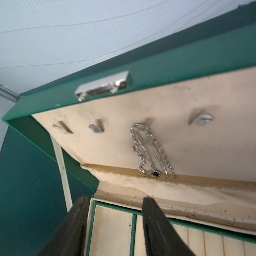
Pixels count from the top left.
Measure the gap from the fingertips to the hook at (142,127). About 63 mm
